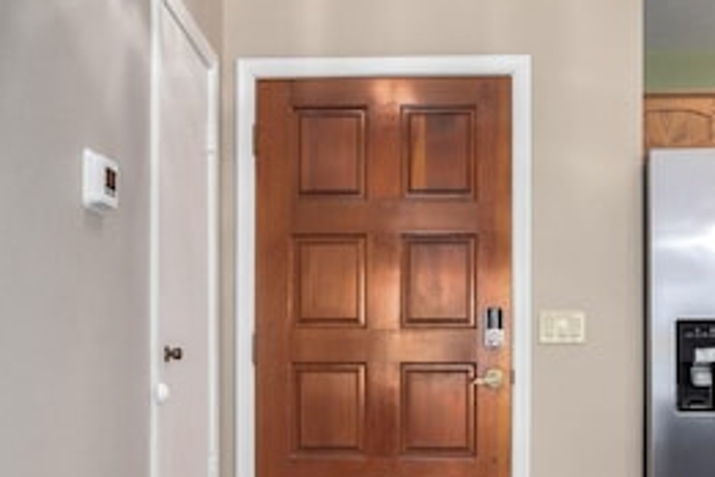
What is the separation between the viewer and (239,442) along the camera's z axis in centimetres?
305

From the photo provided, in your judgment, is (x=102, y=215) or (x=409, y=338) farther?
(x=409, y=338)

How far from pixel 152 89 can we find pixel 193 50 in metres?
0.56

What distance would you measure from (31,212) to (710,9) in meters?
2.96

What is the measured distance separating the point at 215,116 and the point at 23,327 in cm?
165

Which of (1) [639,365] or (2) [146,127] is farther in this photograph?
(1) [639,365]

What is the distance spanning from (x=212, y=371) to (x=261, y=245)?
1.69 ft

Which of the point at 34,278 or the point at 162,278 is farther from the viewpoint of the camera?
the point at 162,278

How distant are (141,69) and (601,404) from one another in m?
1.93

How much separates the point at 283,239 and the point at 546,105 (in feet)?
3.56

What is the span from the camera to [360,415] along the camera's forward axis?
305 cm

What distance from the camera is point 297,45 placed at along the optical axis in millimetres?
3230

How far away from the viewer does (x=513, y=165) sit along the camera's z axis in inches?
122

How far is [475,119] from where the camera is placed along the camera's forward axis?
314cm

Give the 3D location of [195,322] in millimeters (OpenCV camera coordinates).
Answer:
(-518, 278, 2709)

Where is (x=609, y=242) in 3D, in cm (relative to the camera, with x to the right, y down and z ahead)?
(92, 2, 306)

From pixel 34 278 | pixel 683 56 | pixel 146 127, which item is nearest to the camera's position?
pixel 34 278

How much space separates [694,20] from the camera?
3616mm

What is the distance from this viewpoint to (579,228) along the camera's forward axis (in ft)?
10.1

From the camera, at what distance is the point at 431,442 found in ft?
9.93

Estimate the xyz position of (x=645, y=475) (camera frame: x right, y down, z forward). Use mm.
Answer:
(1041, 860, 2926)

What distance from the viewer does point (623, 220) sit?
306 centimetres

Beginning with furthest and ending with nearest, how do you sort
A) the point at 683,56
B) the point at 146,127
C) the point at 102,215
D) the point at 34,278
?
the point at 683,56
the point at 146,127
the point at 102,215
the point at 34,278
